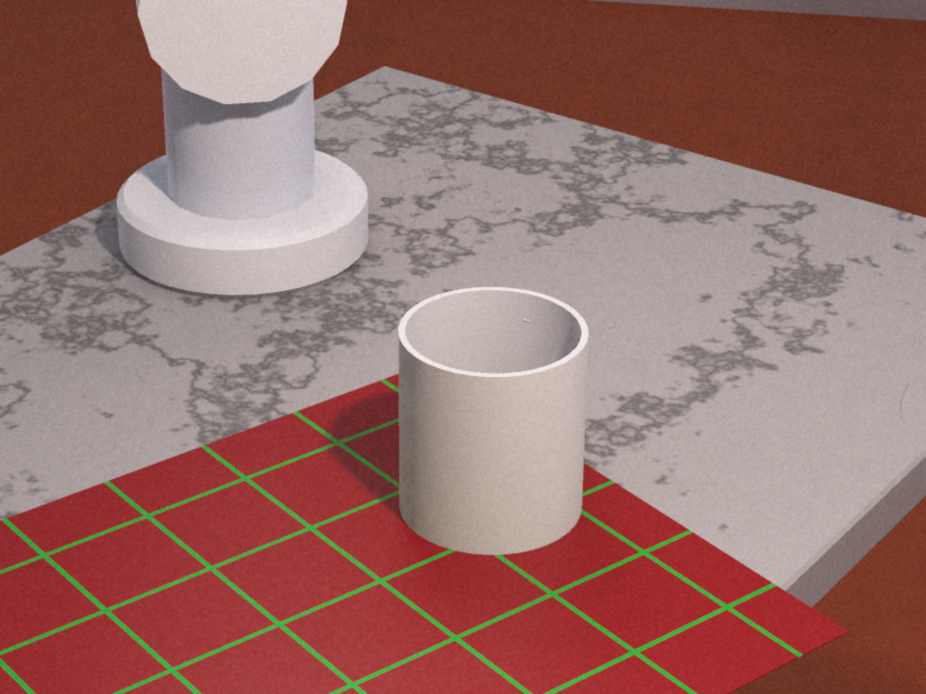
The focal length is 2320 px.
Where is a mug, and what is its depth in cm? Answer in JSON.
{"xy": [492, 428], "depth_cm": 101.5}
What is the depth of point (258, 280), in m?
1.258
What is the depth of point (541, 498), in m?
1.040
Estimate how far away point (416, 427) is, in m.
1.035
